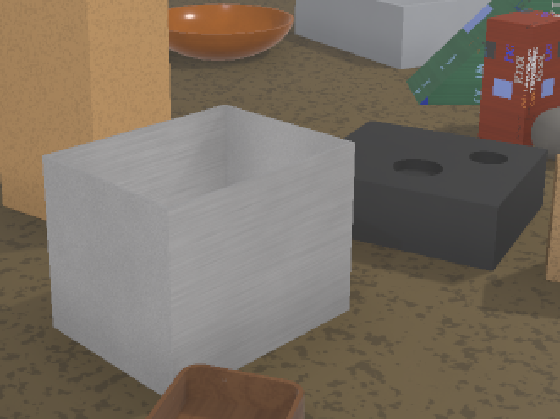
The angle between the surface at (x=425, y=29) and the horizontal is 90 degrees.
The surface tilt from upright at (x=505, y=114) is 0 degrees.
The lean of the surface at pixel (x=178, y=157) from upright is 0 degrees.
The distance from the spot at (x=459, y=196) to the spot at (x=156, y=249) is 0.234 metres.
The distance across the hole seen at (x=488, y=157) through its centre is 0.026 metres.
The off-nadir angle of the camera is 67 degrees.
